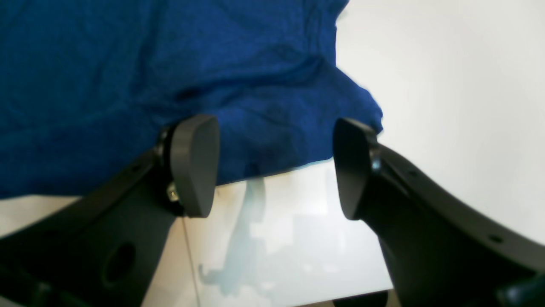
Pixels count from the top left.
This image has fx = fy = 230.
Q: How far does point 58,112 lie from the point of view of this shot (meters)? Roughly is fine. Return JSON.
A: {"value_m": 0.21}
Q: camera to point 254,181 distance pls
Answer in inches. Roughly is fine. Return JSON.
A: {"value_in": 8}
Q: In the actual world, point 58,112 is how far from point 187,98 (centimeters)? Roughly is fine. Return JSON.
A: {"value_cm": 12}
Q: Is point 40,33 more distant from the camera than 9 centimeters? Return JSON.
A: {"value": true}
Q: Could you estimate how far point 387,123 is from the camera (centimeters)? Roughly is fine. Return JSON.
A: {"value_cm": 21}
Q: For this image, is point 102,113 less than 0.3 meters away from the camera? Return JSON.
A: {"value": true}
